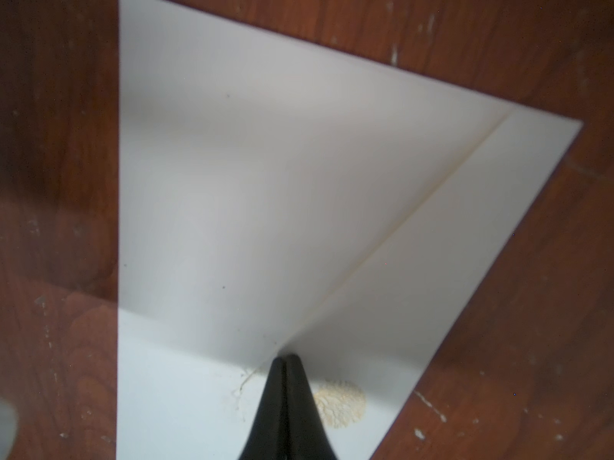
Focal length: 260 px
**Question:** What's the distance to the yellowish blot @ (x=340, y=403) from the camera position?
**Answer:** Seen from the camera, the yellowish blot @ (x=340, y=403) lies at a depth of 10.2 cm.

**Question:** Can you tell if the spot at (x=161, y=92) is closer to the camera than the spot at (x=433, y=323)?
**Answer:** Yes.

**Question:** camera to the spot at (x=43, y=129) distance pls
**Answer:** The spot at (x=43, y=129) has a depth from the camera of 7.1 cm.

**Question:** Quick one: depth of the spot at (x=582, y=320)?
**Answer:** From the viewpoint of this photo, the spot at (x=582, y=320) is 8.3 cm away.

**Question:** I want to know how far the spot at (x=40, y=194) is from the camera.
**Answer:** The distance from the camera to the spot at (x=40, y=194) is 7.8 cm.

